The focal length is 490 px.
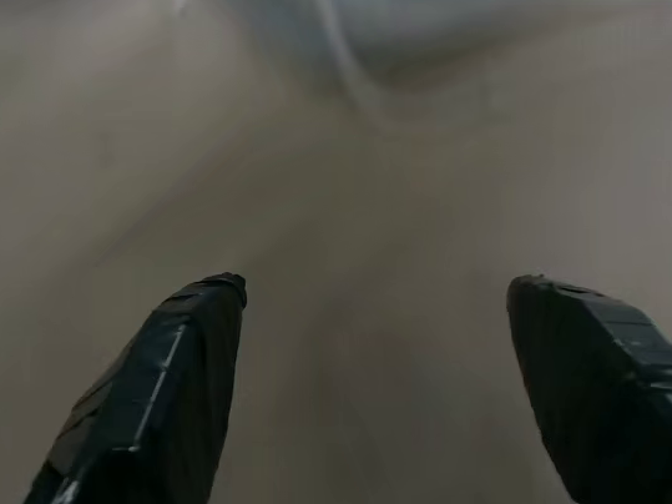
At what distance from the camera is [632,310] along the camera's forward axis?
74mm

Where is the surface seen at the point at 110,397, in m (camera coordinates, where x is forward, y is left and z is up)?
(0.058, 0.027, -0.017)

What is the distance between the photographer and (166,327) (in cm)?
6.9

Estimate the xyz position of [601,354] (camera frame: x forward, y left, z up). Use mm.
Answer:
(69, -37, -14)

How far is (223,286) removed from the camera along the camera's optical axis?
0.087 meters

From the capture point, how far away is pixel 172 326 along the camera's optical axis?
2.72 inches

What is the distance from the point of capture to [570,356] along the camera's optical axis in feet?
0.249

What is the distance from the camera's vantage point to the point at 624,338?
6.8 centimetres

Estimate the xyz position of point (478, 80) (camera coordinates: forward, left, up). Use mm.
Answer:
(165, -47, 57)

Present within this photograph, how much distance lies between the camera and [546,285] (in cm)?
8.7

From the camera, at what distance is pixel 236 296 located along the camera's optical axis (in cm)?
8.8

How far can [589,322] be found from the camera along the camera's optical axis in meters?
0.073
